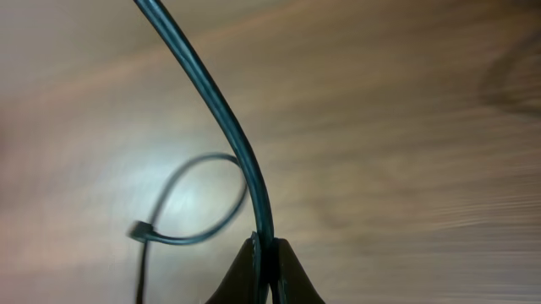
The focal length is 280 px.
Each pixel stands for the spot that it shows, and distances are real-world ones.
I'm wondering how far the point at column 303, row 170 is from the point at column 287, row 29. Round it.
about 9 inches
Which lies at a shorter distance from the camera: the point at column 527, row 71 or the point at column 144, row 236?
the point at column 527, row 71
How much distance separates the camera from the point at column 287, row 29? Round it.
about 18 inches
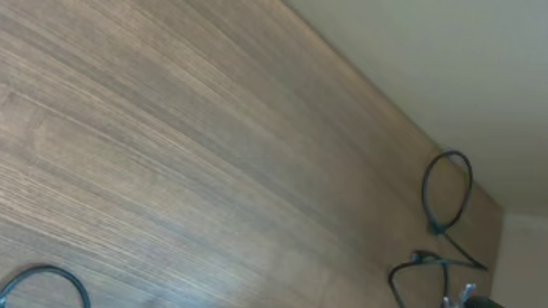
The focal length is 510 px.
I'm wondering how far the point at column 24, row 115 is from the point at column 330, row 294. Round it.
about 18 inches
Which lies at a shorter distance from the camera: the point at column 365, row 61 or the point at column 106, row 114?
the point at column 106, row 114
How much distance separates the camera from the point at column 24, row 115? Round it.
about 17 inches
